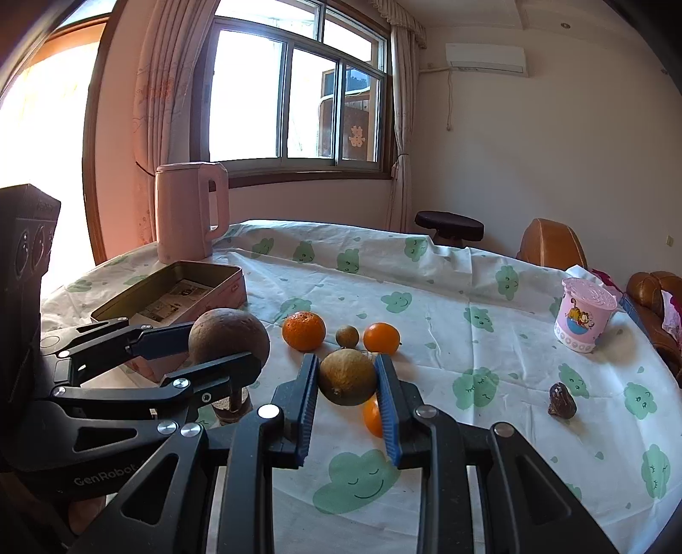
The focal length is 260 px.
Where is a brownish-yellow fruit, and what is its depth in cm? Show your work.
Pixel: (346, 382)
Endpoints: (319, 377), (376, 377)
Span in pixels = 376 - 319 = 57 px
Actual span: about 2.4 cm
Depth = focal length * actual span / span in pixels = 260 * 2.4 / 57 = 10.9 cm
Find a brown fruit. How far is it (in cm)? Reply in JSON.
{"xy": [223, 331], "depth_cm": 12.8}
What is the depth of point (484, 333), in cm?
31.5
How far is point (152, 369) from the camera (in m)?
0.202
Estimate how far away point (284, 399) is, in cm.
8.7
